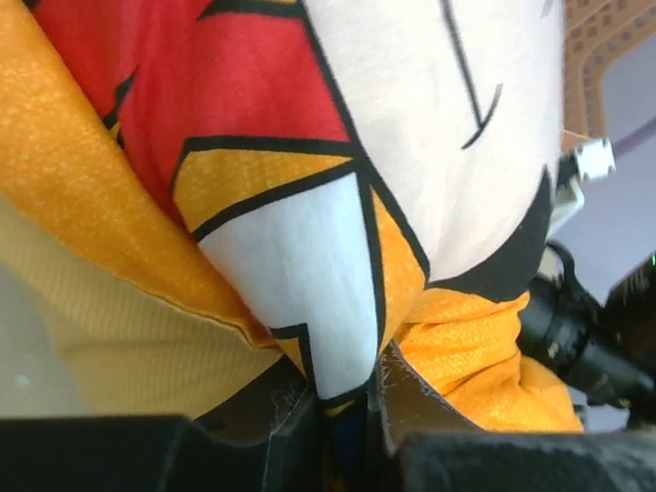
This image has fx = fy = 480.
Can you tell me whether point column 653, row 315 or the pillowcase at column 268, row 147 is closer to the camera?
The pillowcase at column 268, row 147 is nearer the lens.
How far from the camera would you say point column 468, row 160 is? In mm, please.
102 mm or so.
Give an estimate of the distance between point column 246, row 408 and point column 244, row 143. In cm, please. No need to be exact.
I'd say 5 cm.
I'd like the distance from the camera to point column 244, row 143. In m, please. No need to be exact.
I'd estimate 0.08 m.
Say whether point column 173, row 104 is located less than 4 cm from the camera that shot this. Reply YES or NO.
NO
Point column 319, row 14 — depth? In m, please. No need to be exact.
Roughly 0.08 m from the viewpoint.
